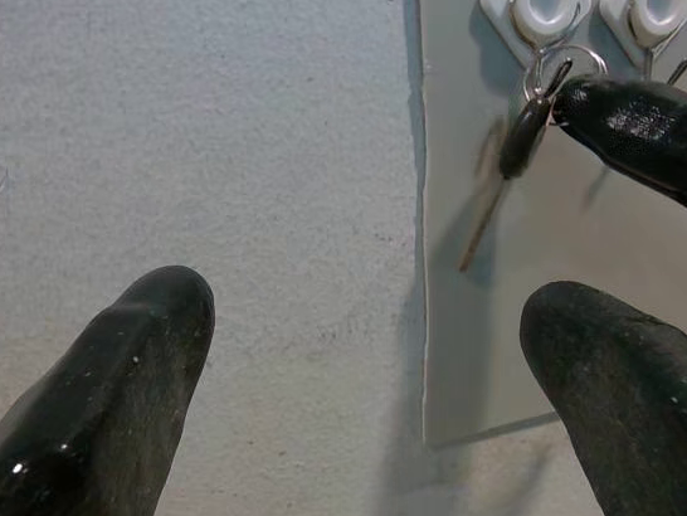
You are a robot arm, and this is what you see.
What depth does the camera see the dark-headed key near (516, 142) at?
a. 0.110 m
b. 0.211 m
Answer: b. 0.211 m
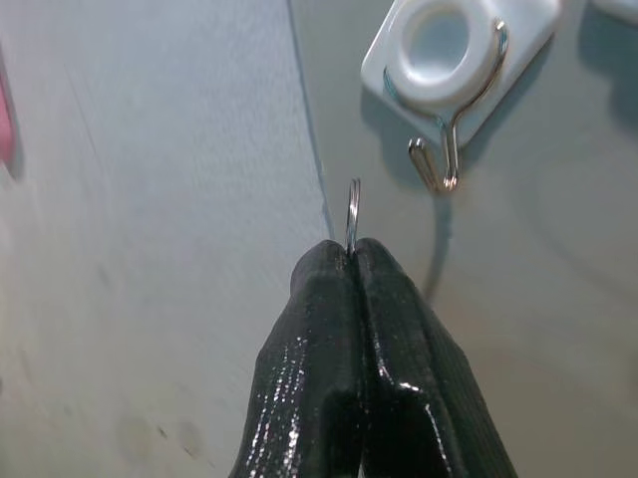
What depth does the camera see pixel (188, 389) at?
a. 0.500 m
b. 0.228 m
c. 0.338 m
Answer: b. 0.228 m
